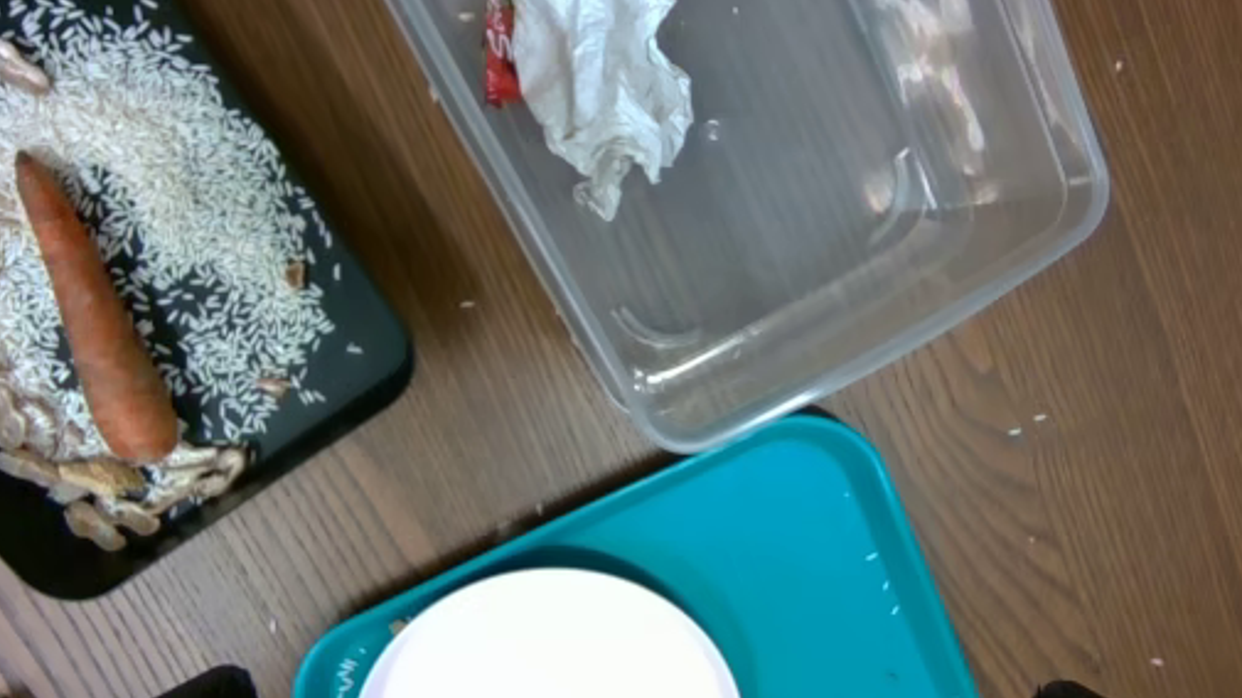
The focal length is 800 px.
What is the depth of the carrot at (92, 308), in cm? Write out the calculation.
True span ≈ 12.6 cm
Edges: (32, 158), (153, 459)
Span in the image = √((153 - 32)² + (459 - 158)²) = 324 px
Distance = focal length × true span / span in the image = 800 × 12.6 / 324 = 31.1 cm
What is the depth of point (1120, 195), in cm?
38.6
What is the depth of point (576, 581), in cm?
36.5
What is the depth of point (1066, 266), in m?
0.39
